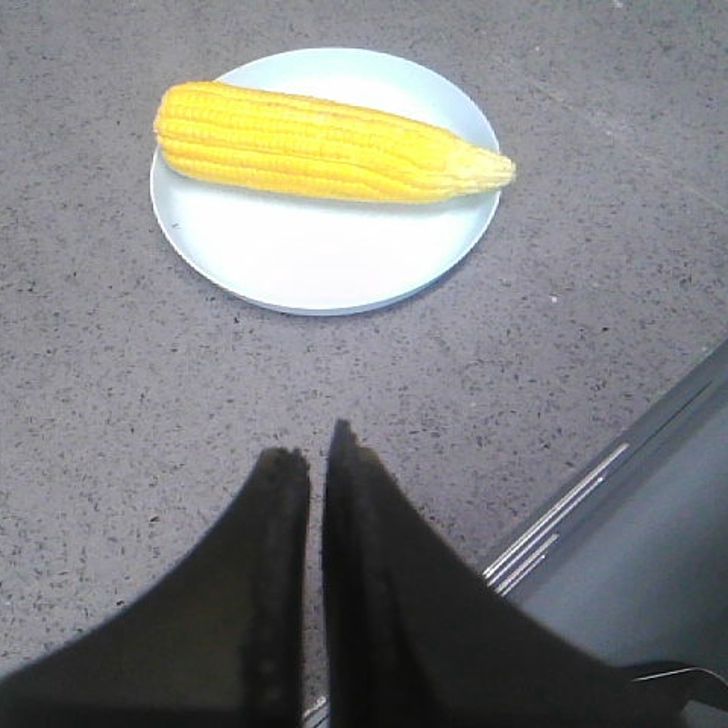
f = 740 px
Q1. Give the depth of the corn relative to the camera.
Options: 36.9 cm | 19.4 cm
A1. 36.9 cm

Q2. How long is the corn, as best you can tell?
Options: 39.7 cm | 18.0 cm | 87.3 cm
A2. 18.0 cm

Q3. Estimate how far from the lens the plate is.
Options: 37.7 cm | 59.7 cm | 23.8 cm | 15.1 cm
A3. 37.7 cm

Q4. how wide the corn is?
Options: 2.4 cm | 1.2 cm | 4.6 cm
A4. 4.6 cm

